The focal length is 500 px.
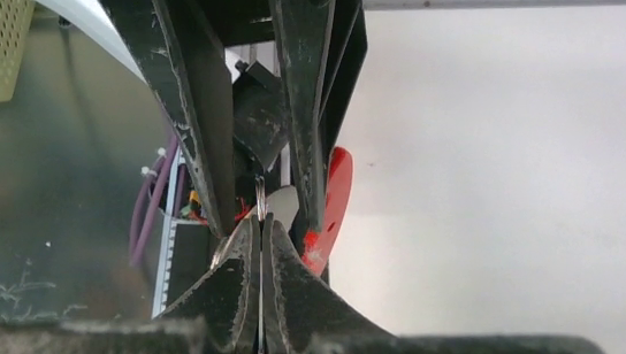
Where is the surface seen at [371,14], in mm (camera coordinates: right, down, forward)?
(73, -210, 648)

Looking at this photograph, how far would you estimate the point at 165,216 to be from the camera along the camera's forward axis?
1.627ft

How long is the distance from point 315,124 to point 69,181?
0.447 metres

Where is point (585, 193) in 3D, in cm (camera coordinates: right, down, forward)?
(27.4, 1.7, 52.7)

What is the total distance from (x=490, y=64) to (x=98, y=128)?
46.6 centimetres

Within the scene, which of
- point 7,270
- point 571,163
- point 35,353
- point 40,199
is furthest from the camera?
point 571,163

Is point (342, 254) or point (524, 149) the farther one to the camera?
point (524, 149)

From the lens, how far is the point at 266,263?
105 millimetres

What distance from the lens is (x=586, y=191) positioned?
529 millimetres

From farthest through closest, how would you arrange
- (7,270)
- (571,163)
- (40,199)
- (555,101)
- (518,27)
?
1. (518,27)
2. (555,101)
3. (571,163)
4. (40,199)
5. (7,270)

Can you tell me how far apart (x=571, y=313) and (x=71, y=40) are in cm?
63.6

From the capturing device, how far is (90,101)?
22.23 inches

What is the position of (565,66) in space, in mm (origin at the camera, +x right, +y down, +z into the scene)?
(294, -130, 607)

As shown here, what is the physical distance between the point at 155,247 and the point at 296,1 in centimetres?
39.7

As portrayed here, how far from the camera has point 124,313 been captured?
1.466 feet

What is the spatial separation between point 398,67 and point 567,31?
0.217 meters

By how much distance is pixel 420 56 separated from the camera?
2.011 feet

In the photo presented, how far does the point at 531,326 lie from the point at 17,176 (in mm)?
536

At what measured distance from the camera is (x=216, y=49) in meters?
0.175

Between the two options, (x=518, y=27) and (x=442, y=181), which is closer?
(x=442, y=181)

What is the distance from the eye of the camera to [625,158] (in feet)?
1.800

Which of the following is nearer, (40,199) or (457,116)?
(40,199)

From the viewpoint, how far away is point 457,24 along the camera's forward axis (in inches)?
25.14
